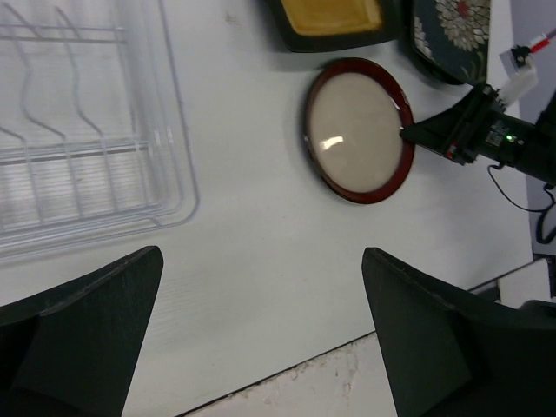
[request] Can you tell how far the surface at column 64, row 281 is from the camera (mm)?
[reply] 322
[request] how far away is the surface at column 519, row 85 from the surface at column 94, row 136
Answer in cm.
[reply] 50.0
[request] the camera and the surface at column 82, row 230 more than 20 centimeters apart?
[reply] Yes
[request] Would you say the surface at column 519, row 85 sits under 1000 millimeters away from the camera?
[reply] Yes
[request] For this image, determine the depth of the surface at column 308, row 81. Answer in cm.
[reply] 44.9
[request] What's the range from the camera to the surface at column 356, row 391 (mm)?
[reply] 486
